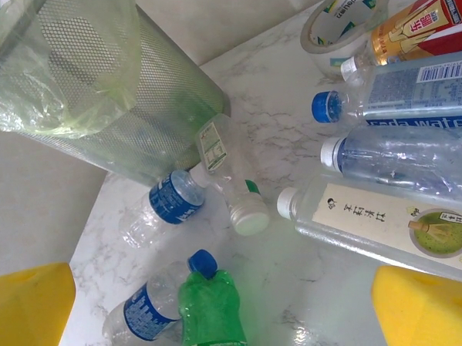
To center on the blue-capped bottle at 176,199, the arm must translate left.
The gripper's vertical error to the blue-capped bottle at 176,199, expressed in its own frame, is 13.3 cm down.
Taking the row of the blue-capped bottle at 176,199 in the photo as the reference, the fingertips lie below it.
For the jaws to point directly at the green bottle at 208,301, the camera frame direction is down.
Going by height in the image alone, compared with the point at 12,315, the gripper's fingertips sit higher.
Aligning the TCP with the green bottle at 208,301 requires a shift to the left.
